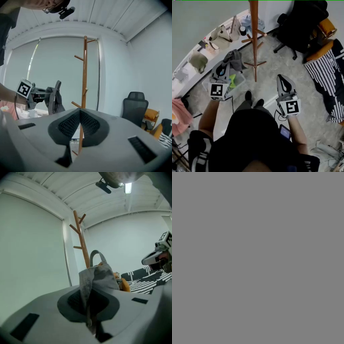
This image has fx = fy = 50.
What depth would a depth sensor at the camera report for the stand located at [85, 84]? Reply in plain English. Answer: I'd say 39.9 cm.
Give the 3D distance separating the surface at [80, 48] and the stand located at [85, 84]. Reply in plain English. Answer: Roughly 125.7 cm.
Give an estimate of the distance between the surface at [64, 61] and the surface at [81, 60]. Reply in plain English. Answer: They're about 39.5 cm apart.
